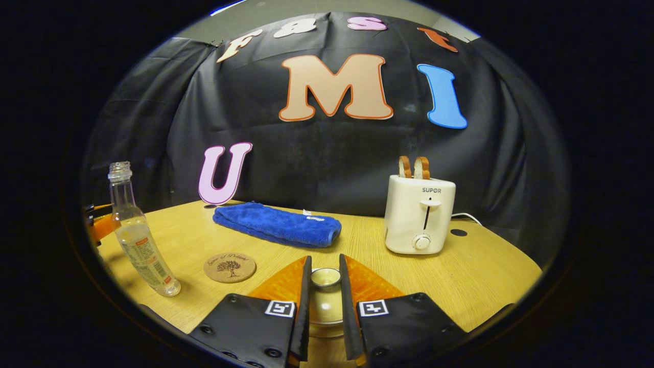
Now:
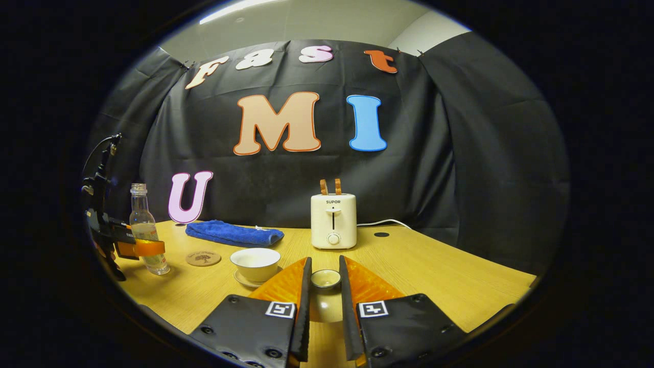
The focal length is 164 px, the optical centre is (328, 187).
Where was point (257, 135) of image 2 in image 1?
[310, 97]
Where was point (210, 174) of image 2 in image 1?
[249, 145]
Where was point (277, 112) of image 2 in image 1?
[334, 73]
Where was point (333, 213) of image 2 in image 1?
[428, 207]
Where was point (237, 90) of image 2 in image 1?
[280, 54]
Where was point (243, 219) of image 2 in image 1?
[287, 200]
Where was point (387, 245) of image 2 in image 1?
[471, 250]
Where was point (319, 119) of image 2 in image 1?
[387, 84]
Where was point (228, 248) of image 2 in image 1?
[267, 247]
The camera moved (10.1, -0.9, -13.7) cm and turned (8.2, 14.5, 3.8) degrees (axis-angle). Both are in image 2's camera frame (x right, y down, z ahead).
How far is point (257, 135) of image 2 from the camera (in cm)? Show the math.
Same point in image 1: (310, 97)
Lens distortion: too large to triangulate
Depth by eye ≈ 65.1 cm
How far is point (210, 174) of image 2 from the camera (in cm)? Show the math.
Same point in image 1: (249, 145)
Lens distortion: too large to triangulate
Depth by eye ≈ 64.2 cm
